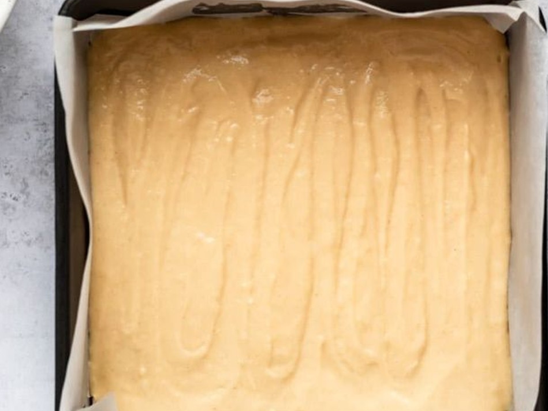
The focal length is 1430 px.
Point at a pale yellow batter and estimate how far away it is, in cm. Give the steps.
Position in the image: (300, 225)
Edges: (92, 148), (505, 301)
Size in pixels = √((505 − 92)² + (301 − 148)²) = 440 px
Actual size ≈ 20.7 cm
Depth = focal length × actual size ÷ size in pixels = 1430 × 20.7 ÷ 440 = 67.3 cm
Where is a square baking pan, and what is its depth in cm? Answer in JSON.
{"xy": [78, 216], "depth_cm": 66.3}
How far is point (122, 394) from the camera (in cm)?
67.1
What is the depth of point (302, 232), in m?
0.671
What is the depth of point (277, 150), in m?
0.671
